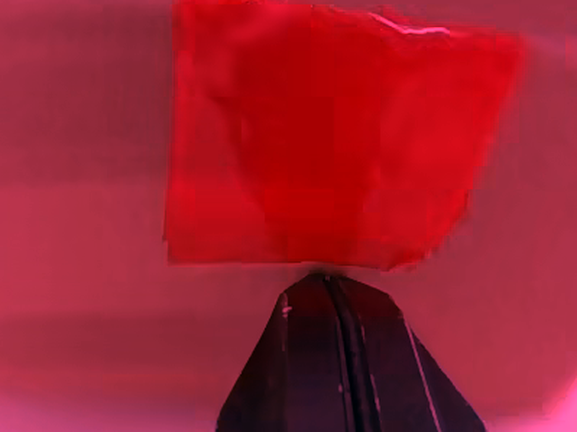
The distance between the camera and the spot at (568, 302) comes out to 3.9 inches.
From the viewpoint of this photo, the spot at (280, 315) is 2.8 inches away.
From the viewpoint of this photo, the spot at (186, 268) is 3.4 inches away.
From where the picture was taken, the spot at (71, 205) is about 3.2 inches away.
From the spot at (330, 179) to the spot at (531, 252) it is 1.5 inches.
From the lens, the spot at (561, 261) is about 3.6 inches away.
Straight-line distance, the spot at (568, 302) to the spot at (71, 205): 3.3 inches.
